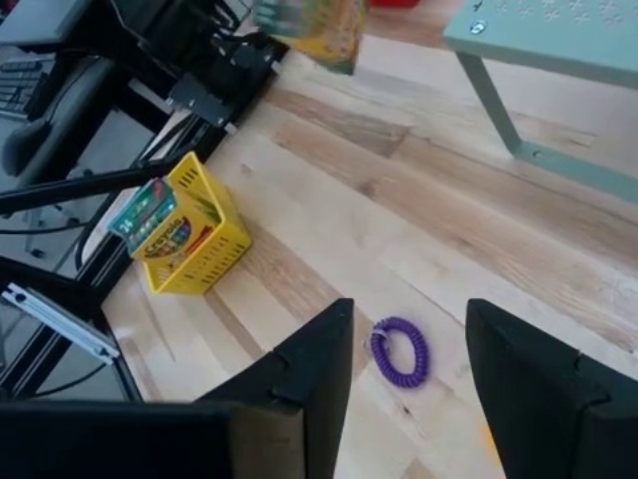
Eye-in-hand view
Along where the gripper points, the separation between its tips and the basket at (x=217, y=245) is 12.8 inches.
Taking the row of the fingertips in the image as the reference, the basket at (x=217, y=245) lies above it.
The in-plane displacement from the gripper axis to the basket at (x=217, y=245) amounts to 6.7 inches left and 4.2 inches down.
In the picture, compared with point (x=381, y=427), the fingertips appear higher.
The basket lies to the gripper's left.
